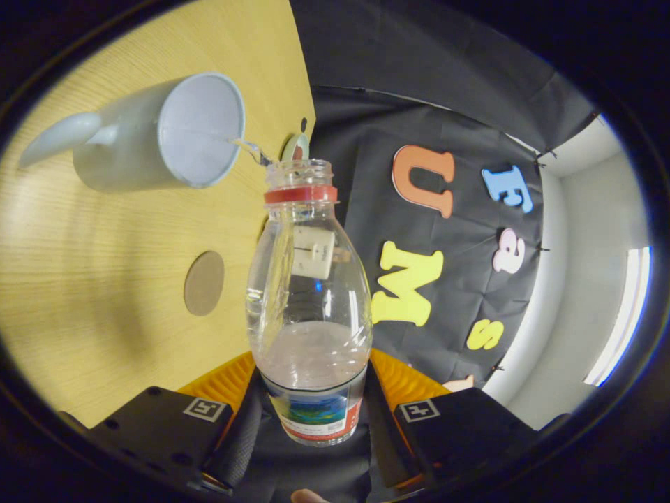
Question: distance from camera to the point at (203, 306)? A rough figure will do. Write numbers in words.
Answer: Twenty-nine centimetres.

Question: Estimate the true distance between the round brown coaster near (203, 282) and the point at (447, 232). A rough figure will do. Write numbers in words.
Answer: Eighty-seven centimetres.

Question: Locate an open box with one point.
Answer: Not visible.

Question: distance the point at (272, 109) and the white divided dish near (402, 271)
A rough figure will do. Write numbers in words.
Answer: No white divided dish in this image.

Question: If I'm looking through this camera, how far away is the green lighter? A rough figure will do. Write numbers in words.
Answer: No green lighter in view.

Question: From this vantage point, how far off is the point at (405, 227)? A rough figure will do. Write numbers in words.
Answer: Eighty-two centimetres.

